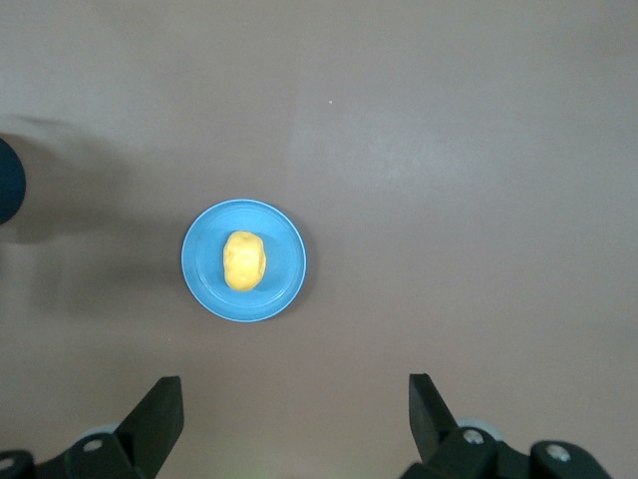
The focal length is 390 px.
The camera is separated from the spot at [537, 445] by 10 cm.
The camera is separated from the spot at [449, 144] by 60 cm.
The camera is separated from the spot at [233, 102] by 60 cm.
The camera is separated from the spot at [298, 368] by 66 cm.
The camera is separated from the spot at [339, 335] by 65 cm.
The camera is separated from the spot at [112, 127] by 60 cm.
